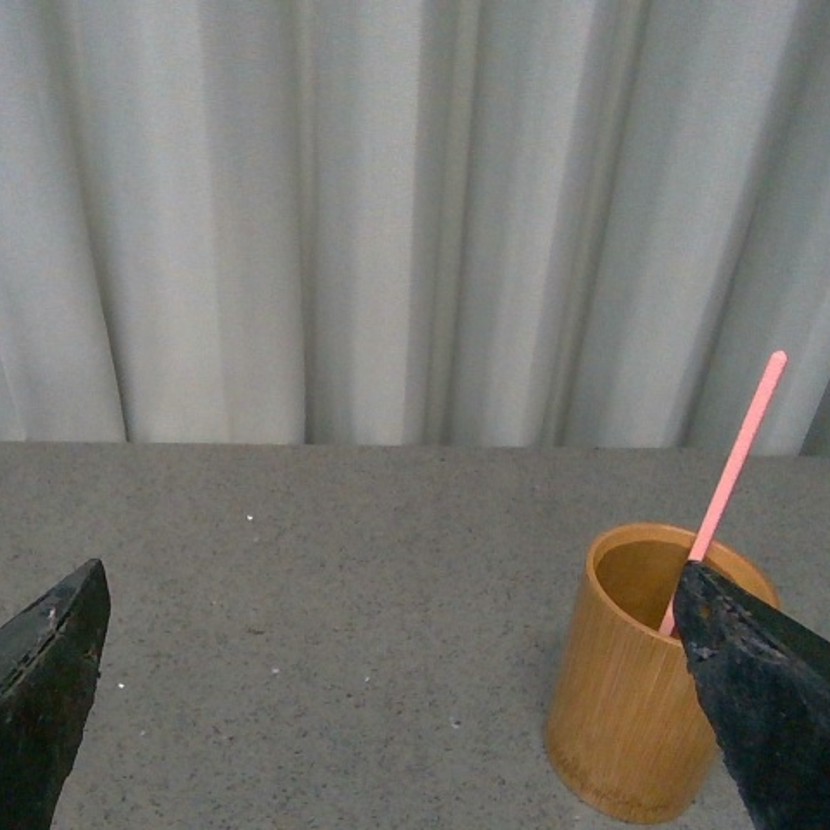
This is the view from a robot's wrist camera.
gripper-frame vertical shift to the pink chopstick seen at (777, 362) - Down by 6.5 cm.
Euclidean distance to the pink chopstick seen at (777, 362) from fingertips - 30.3 cm.
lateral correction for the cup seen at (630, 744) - Right.
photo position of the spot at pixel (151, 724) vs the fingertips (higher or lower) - Lower.
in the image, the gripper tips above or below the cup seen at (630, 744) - Above.
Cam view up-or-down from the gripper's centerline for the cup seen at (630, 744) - Down.
